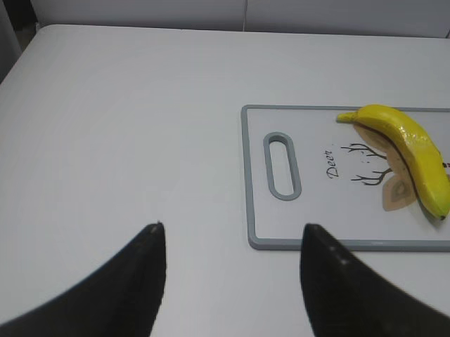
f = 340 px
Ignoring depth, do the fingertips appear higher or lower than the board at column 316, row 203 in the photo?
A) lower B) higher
A) lower
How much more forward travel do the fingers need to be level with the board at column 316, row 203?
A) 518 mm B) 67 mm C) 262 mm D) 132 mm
C) 262 mm
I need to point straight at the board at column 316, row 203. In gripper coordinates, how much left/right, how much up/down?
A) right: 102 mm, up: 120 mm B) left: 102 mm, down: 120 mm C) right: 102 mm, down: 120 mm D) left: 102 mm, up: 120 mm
C) right: 102 mm, down: 120 mm
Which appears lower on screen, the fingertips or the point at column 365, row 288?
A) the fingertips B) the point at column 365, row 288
B) the point at column 365, row 288
